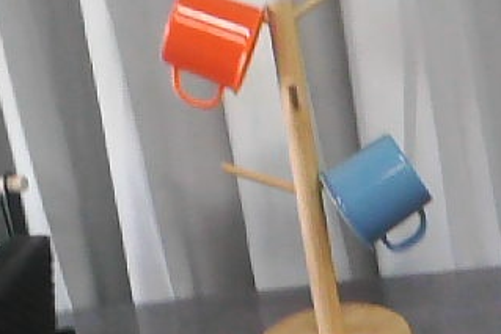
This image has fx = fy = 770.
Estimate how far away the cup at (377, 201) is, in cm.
62.5
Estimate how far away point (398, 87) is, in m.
0.774
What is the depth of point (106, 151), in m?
0.849
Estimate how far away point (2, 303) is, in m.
0.095
